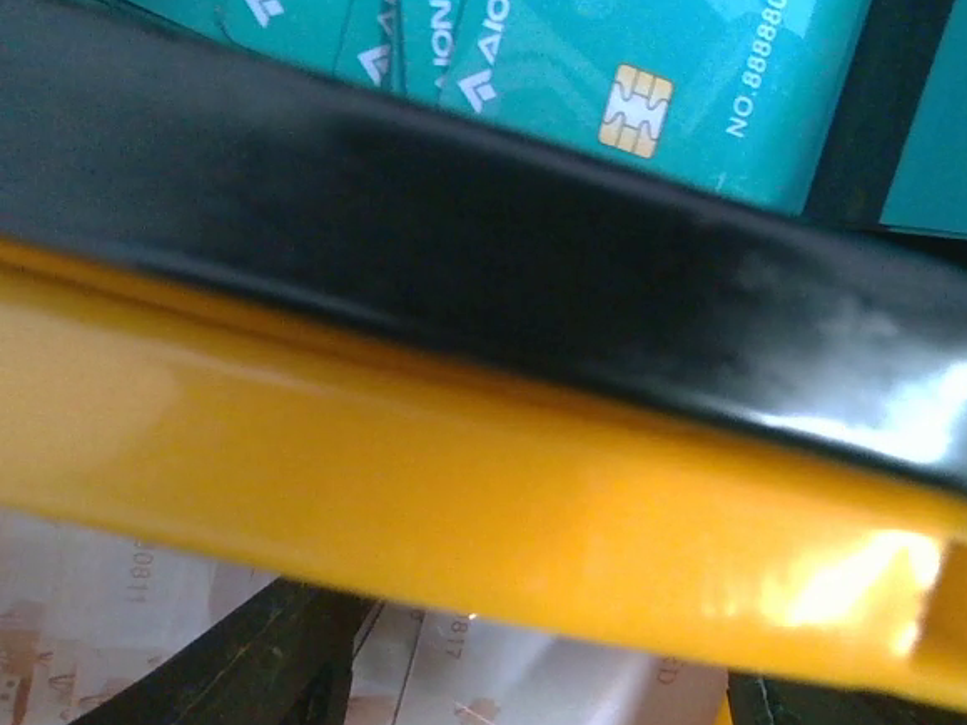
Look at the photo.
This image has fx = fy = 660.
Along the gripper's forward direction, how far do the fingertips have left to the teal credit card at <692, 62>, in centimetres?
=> 2.7
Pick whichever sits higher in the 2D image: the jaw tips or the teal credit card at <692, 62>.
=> the teal credit card at <692, 62>
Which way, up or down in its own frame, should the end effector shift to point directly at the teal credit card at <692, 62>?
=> up
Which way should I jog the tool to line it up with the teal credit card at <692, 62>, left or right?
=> right
